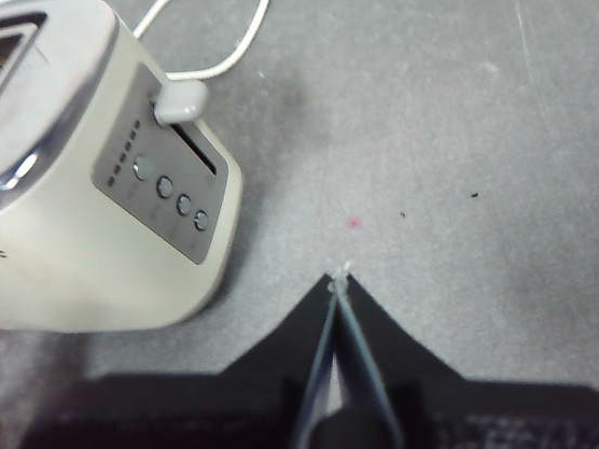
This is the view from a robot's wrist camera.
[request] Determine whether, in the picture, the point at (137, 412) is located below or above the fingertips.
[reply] Below
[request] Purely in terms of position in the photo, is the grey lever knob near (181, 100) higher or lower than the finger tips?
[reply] Higher
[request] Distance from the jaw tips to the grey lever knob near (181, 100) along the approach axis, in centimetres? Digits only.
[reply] 16.4
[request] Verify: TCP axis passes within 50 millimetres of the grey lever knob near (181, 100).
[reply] No
